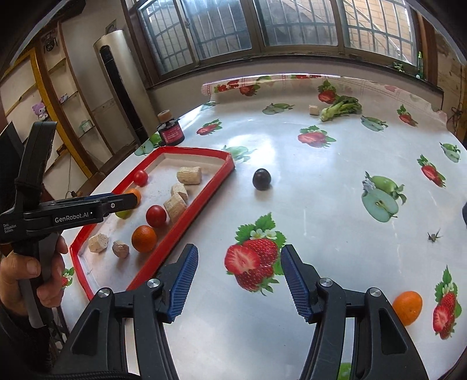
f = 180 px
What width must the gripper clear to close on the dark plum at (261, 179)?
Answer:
1.0 inches
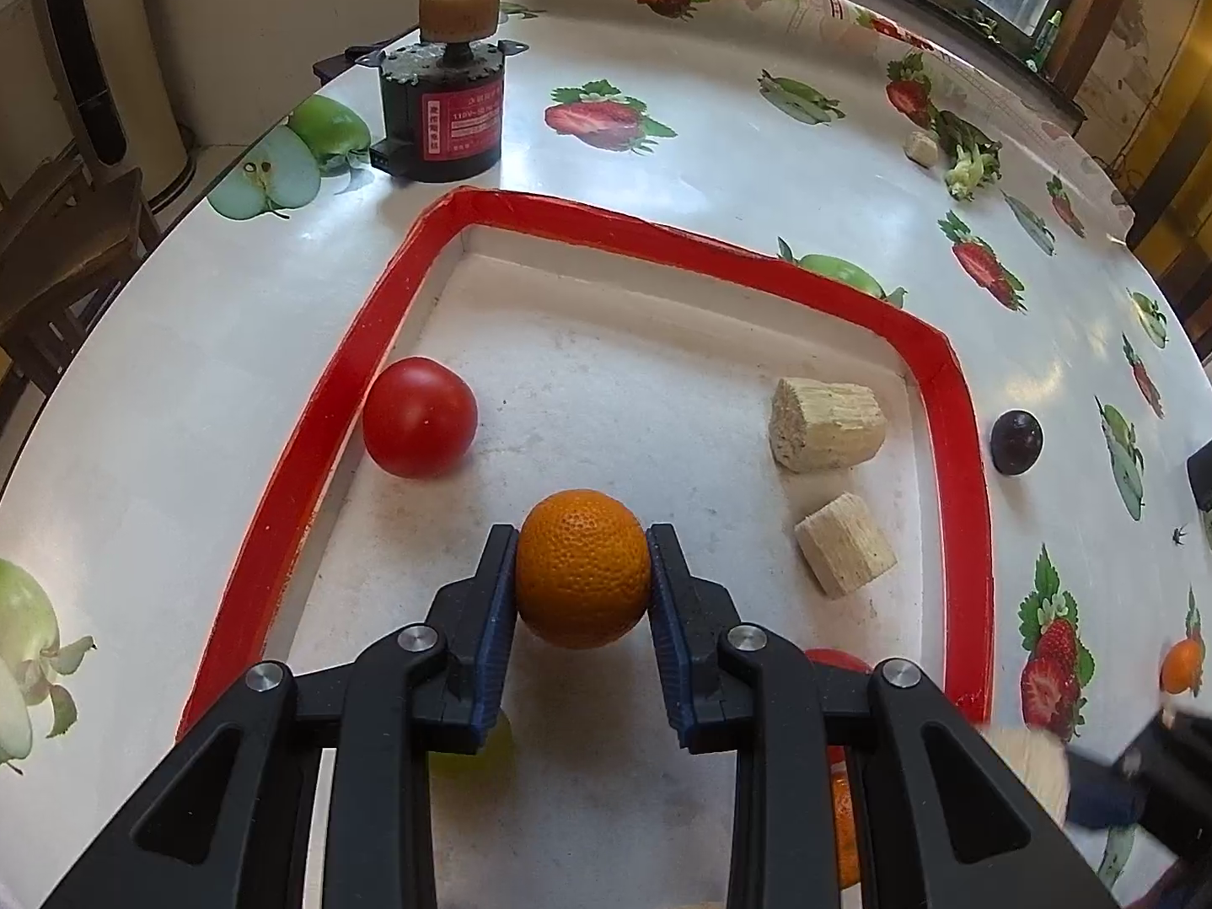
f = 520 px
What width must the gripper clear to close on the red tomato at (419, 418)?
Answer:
1.2 inches
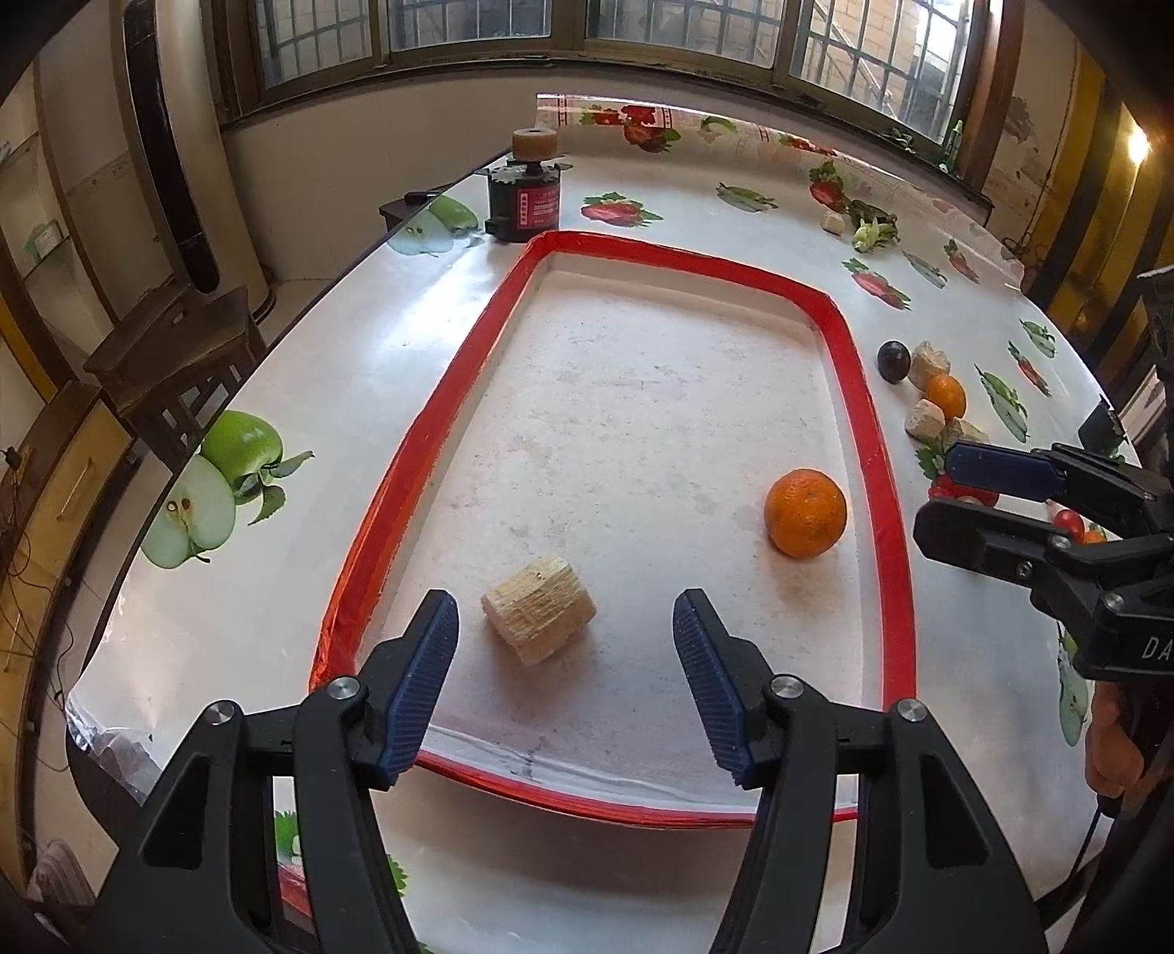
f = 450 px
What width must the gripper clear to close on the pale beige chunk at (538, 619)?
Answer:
1.2 inches
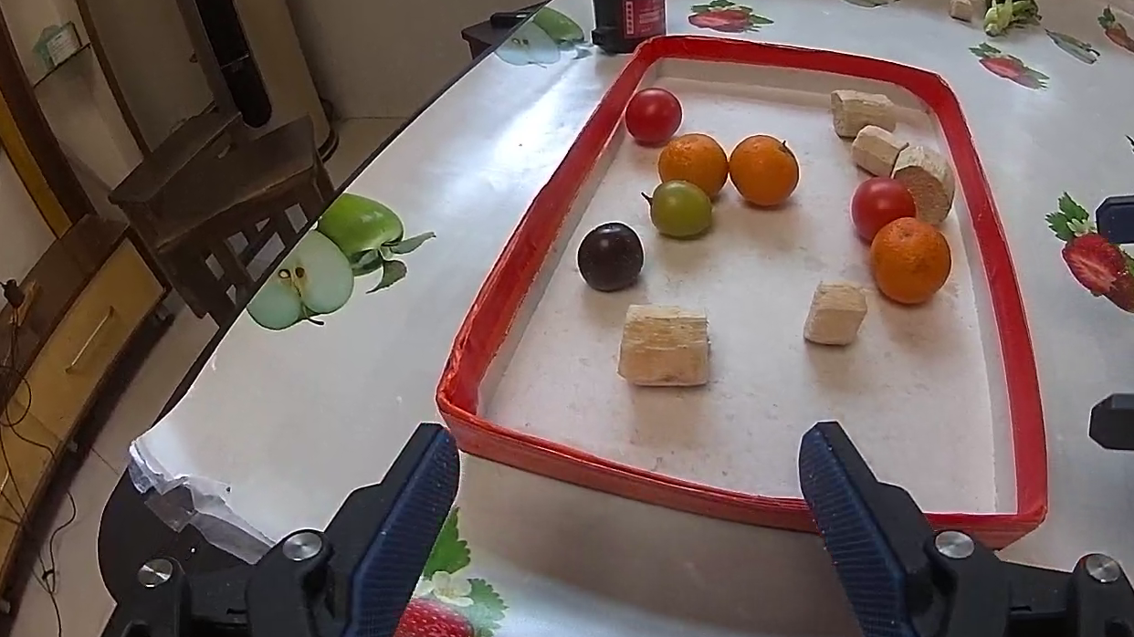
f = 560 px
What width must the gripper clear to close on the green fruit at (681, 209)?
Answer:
1.1 inches
